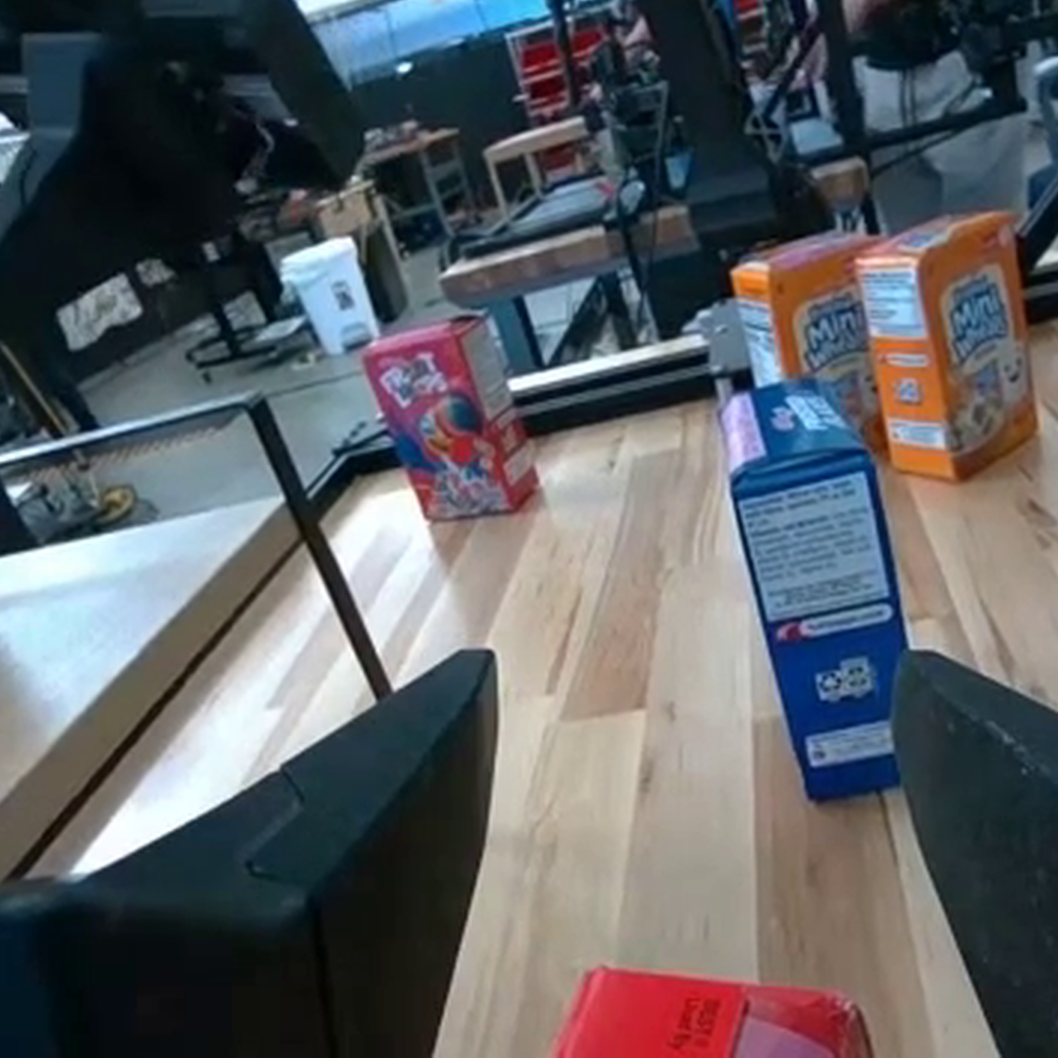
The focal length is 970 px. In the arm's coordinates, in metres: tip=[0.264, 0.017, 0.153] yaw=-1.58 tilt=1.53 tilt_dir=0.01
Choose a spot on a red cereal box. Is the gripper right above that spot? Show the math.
Red cereal box: at (645, 1014)
Where the gripper would land: (790, 967)
Error right in the picture ≈ -0.019 m
Error up in the picture ≈ -0.005 m
Picture right, in the arm's axes = (cos(yaw), sin(yaw)) = (cos(-1.58), sin(-1.58)) = (-0.009, -1.000)
Picture up, in the arm's axes = (-sin(yaw), cos(yaw)) = (1.000, -0.009)
Move = error right × picture right + error up × picture up = -0.019 × (-0.009, -1.000) + (-0.005) × (1.000, -0.009) = (-0.005, 0.019) m
Goal = tip + move = (0.264, 0.017) + (-0.005, 0.019) = (0.259, 0.036) m
Distance to move = √((-0.005)² + 0.019²) = 0.01965 m
Lined up (within 0.02 m)? 0.01965 < 0.02, so yes
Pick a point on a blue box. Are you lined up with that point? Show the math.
Blue box: at (809, 511)
Where the gripper would land: (790, 967)
Error right in the picture ≈ 0.029 m
Error up in the picture ≈ 0.165 m
Picture right, in the arm's axes = (cos(yaw), sin(yaw)) = (cos(-1.58), sin(-1.58)) = (-0.009, -1.000)
Picture up, in the arm's axes = (-sin(yaw), cos(yaw)) = (1.000, -0.009)
Move = error right × picture right + error up × picture up = 0.029 × (-0.009, -1.000) + 0.165 × (1.000, -0.009) = (0.165, -0.030) m
Goal = tip + move = (0.264, 0.017) + (0.165, -0.030) = (0.429, -0.013) m
Distance to move = √(0.165² + (-0.030)²) = 0.168 m
Lined up (within 0.02 m)? 0.168 ≥ 0.02, so no
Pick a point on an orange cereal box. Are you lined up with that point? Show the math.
Orange cereal box: at (943, 287)
Where the gripper would land: (790, 967)
Error right in the picture ≈ 0.136 m
Error up in the picture ≈ 0.386 m
Picture right, in the arm's axes = (cos(yaw), sin(yaw)) = (cos(-1.58), sin(-1.58)) = (-0.009, -1.000)
Picture up, in the arm's axes = (-sin(yaw), cos(yaw)) = (1.000, -0.009)
Move = error right × picture right + error up × picture up = 0.136 × (-0.009, -1.000) + 0.386 × (1.000, -0.009) = (0.385, -0.139) m
Goal = tip + move = (0.264, 0.017) + (0.385, -0.139) = (0.649, -0.122) m
Distance to move = √(0.385² + (-0.139)²) = 0.409 m
Lined up (within 0.02 m)? 0.409 ≥ 0.02, so no
